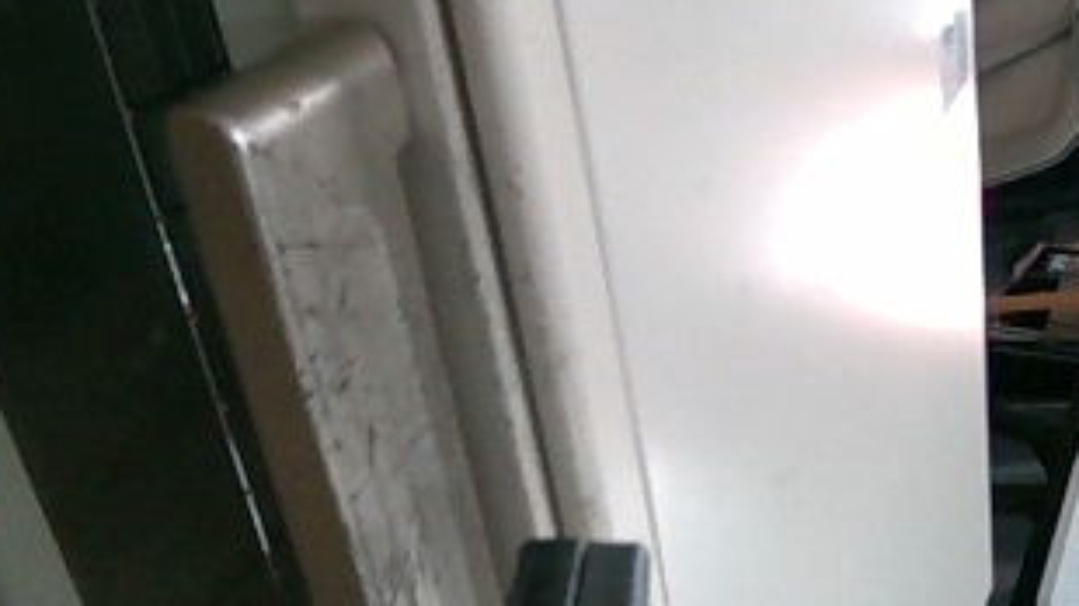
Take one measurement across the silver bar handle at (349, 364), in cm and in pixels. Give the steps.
Actual size ≈ 2.5 cm
Endpoints: (242, 389), (435, 345)
Size in pixels = √((435 - 242)² + (389 - 345)²) = 198 px
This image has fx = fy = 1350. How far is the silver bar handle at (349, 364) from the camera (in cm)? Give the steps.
Distance from the camera = focal length · actual size / size in pixels = 1350 · 2.5 / 198 = 17.0 cm
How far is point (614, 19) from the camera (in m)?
0.18
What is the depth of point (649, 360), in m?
0.20
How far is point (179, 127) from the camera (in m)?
0.14
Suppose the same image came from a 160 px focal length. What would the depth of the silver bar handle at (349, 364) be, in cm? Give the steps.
Distance from the camera = focal length · actual size / size in pixels = 160 · 2.5 / 198 = 2.0 cm
